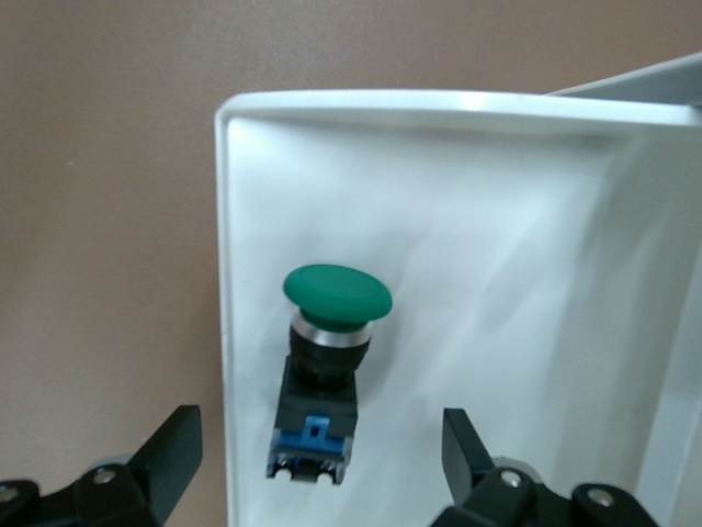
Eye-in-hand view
> How much should the hand move in the plane normal to the approach direction to point right at the small button at x=327, y=374, in cm? Use a full sentence.
You point straight at the small button at x=327, y=374 after moving 0 cm to the right and 2 cm up.
> Find the distance between the small button at x=327, y=374 and the camera. Measure in cm. Use a full sentence.
The picture puts the small button at x=327, y=374 at a depth of 15 cm.
